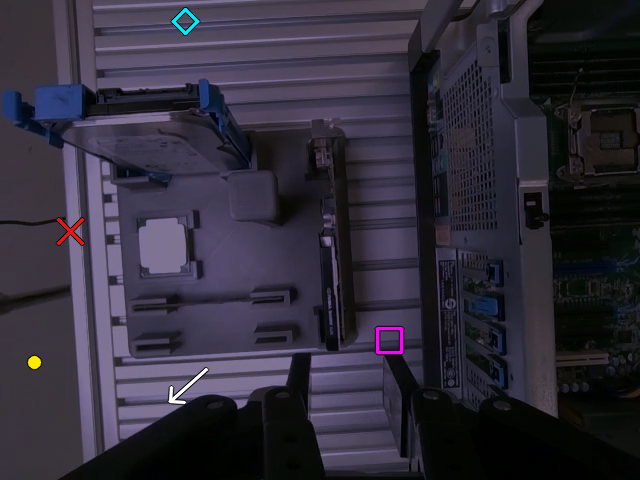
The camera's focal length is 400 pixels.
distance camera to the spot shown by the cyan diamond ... 37.5 cm.
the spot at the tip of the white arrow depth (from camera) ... 38.2 cm.
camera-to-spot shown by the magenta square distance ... 38.1 cm.
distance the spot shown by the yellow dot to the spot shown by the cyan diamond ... 127.6 cm.
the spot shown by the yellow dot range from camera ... 121.7 cm.
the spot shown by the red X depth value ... 37.7 cm.
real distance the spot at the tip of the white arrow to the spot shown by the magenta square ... 22.1 cm.
